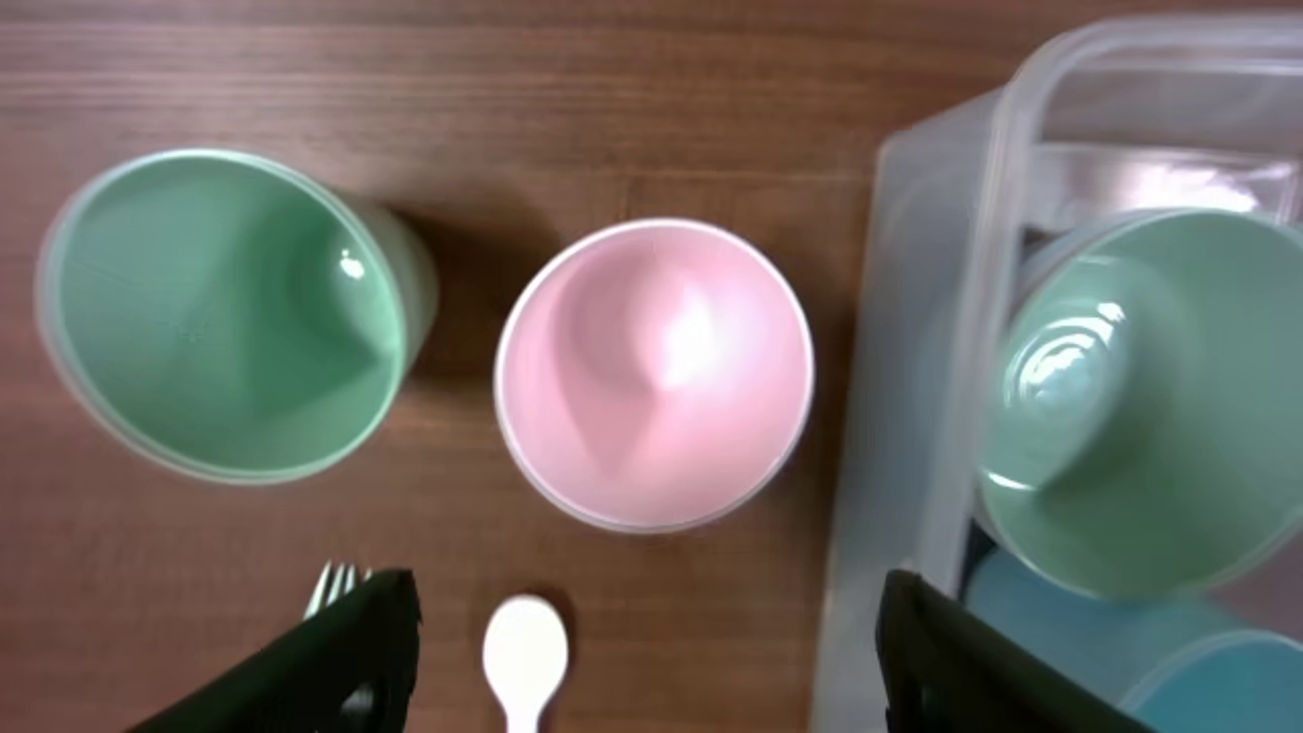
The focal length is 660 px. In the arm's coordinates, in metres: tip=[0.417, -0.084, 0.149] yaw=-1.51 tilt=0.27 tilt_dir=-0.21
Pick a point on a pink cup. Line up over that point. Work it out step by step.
Pink cup: pixel (654, 379)
Going straight down, the gripper lands at: (621, 380)
Error right in the image ~ 0.012 m
Error up in the image ~ -0.001 m
Image right, in the arm's axes = (cos(yaw), sin(yaw)) = (cos(-1.51), sin(-1.51)) = (0.061, -0.998)
Image up, in the arm's axes = (-sin(yaw), cos(yaw)) = (0.998, 0.061)
Move = error right * image right + error up * image up = 0.012 * (0.061, -0.998) + (-0.001) * (0.998, 0.061) = (0.000, -0.012) m
Target = tip + move = (0.417, -0.084) + (0.000, -0.012) = (0.417, -0.096) m
Distance to move = sqrt(0.000**2 + (-0.012)**2) = 0.012 m
Lined up before the move (within 0.02 m)? 0.012 < 0.02, so yes
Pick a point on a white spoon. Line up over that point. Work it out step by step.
White spoon: pixel (526, 654)
Going straight down, the gripper lands at: (621, 380)
Error right in the image ~ -0.037 m
Error up in the image ~ -0.112 m
Image right, in the arm's axes = (cos(yaw), sin(yaw)) = (cos(-1.51), sin(-1.51)) = (0.061, -0.998)
Image up, in the arm's axes = (-sin(yaw), cos(yaw)) = (0.998, 0.061)
Move = error right * image right + error up * image up = -0.037 * (0.061, -0.998) + (-0.112) * (0.998, 0.061) = (-0.114, 0.030) m
Target = tip + move = (0.417, -0.084) + (-0.114, 0.030) = (0.303, -0.054) m
Distance to move = sqrt((-0.114)**2 + 0.030**2) = 0.118 m
Lined up before the move (within 0.02 m)? 0.118 >= 0.02, so no
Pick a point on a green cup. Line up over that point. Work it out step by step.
Green cup: pixel (237, 288)
Going straight down, the gripper lands at: (621, 380)
Error right in the image ~ -0.117 m
Error up in the image ~ 0.035 m
Image right, in the arm's axes = (cos(yaw), sin(yaw)) = (cos(-1.51), sin(-1.51)) = (0.061, -0.998)
Image up, in the arm's axes = (-sin(yaw), cos(yaw)) = (0.998, 0.061)
Move = error right * image right + error up * image up = -0.117 * (0.061, -0.998) + 0.035 * (0.998, 0.061) = (0.028, 0.119) m
Target = tip + move = (0.417, -0.084) + (0.028, 0.119) = (0.445, 0.035) m
Distance to move = sqrt(0.028**2 + 0.119**2) = 0.122 m
Lined up before the move (within 0.02 m)? 0.122 >= 0.02, so no
